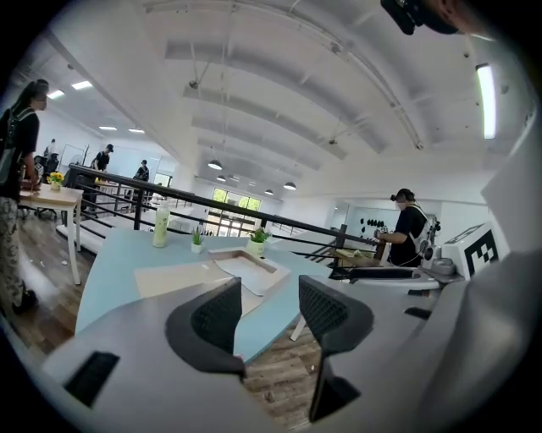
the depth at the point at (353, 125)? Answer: 2.43 m
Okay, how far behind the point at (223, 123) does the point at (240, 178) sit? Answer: 2.87 m
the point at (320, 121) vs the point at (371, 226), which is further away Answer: the point at (371, 226)
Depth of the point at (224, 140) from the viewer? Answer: 4.70 m
